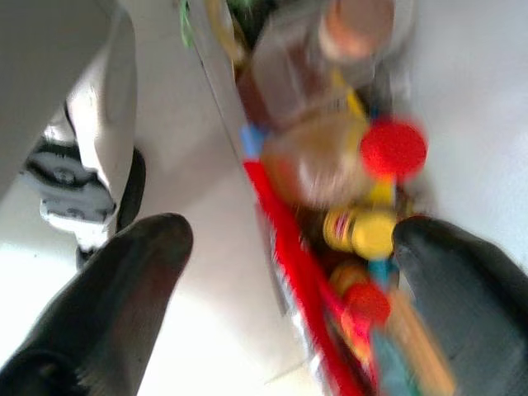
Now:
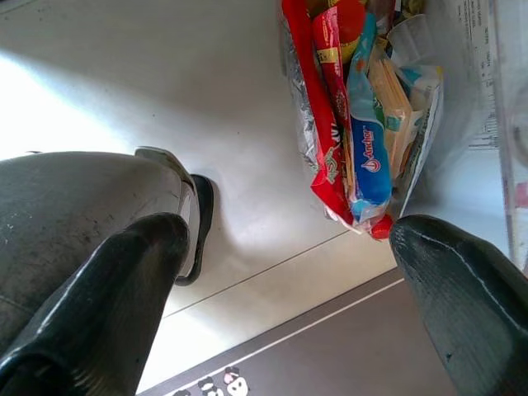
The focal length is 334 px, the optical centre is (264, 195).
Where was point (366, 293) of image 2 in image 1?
out of view
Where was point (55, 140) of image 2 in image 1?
out of view
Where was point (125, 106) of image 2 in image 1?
out of view
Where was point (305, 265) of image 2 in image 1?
out of view
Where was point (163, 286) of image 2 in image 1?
on the gripper
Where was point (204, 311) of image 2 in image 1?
out of view
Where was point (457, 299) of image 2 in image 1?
on the gripper
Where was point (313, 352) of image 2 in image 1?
out of view
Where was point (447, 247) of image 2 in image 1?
on the gripper
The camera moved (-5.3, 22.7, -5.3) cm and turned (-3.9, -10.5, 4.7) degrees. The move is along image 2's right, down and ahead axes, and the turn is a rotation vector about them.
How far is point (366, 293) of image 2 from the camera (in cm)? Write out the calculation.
Same point in image 1: out of view, so can't triangulate
Depth ≈ 65.2 cm
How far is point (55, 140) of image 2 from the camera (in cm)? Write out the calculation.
Same point in image 1: out of view, so can't triangulate
Depth ≈ 54.5 cm
